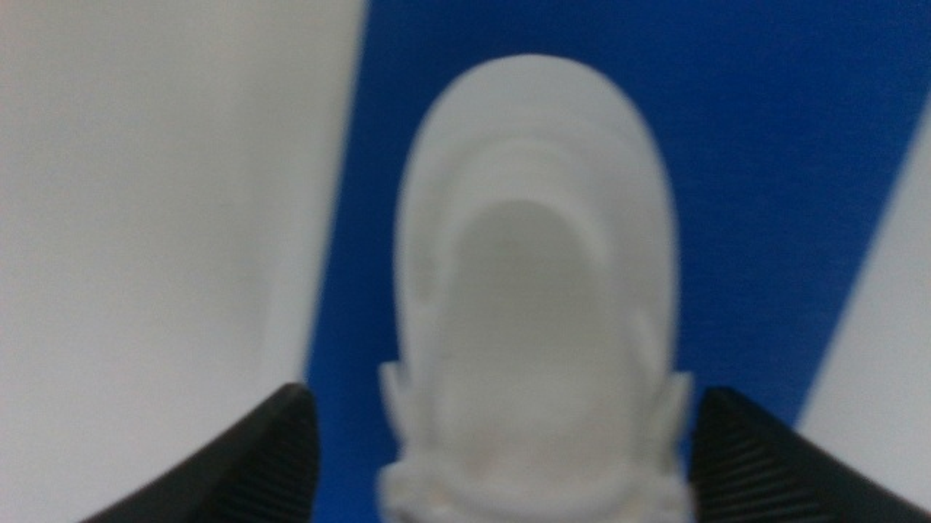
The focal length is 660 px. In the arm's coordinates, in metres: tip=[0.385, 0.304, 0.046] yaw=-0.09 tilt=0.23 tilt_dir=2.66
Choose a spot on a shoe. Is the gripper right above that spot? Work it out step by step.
Shoe: pixel (531, 276)
Where the gripper would land: (515, 394)
Gap right in the image ≈ 0.002 m
Gap up in the image ≈ 0.023 m
Image right, in the arm's axes = (cos(yaw), sin(yaw)) = (cos(-0.09), sin(-0.09)) = (0.996, -0.090)
Image up, in the arm's axes = (-sin(yaw), cos(yaw)) = (0.090, 0.996)
Move = gap right * image right + gap up * image up = 0.002 * (0.996, -0.090) + 0.023 * (0.090, 0.996) = (0.004, 0.023) m
Goal = tip + move = (0.385, 0.304) + (0.004, 0.023) = (0.389, 0.327) m
Distance to move = sqrt(0.004^2 + 0.023^2) = 0.023 m
Lined up (within 0.02 m)? 0.023 >= 0.02, so no
